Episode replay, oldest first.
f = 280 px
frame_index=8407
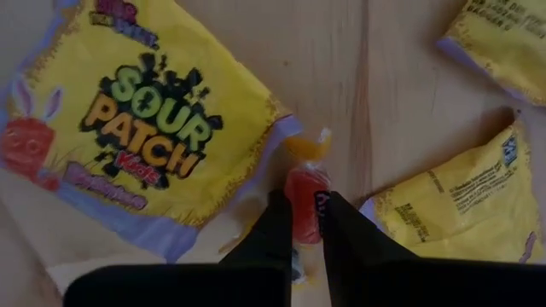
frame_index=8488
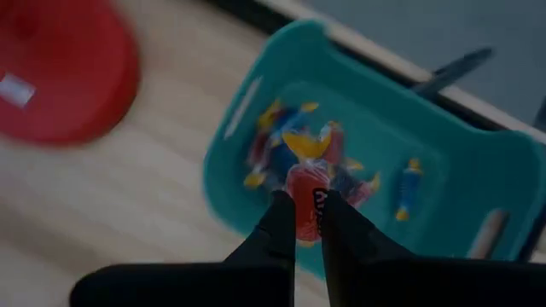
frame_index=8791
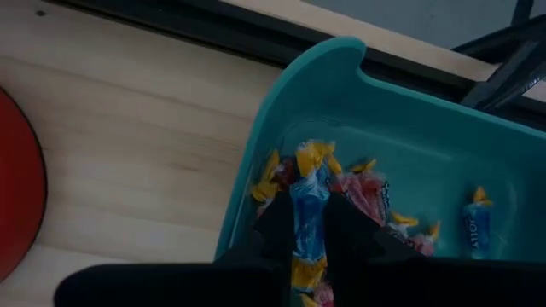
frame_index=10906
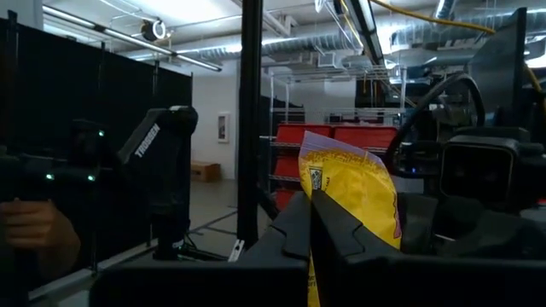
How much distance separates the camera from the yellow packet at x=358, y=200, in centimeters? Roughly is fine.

Approx. 13 cm.

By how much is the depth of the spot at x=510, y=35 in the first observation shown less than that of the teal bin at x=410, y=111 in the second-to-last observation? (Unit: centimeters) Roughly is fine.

5 cm.

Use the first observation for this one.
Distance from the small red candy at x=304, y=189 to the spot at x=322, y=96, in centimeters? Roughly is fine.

Approx. 3 cm.

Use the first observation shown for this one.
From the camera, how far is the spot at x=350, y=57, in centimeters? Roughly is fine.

Approx. 9 cm.

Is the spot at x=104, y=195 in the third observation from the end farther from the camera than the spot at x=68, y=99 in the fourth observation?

Nope.

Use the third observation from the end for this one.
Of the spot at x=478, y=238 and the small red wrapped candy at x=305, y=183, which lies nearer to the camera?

The small red wrapped candy at x=305, y=183.

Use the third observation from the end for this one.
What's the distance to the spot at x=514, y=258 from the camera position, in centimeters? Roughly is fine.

Approx. 18 cm.

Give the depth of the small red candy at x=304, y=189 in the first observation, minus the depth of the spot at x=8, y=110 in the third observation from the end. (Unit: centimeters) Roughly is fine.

-12 cm.

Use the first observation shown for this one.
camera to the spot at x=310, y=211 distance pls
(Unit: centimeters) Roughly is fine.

Approx. 10 cm.

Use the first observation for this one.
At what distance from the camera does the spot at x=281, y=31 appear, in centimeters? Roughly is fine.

Approx. 9 cm.

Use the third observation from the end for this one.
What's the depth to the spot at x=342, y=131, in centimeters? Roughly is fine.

Approx. 25 cm.

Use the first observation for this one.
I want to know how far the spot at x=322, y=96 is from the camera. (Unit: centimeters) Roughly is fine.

Approx. 10 cm.

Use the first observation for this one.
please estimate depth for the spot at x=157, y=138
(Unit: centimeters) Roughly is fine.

Approx. 8 cm.

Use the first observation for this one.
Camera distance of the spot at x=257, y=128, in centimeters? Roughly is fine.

Approx. 9 cm.

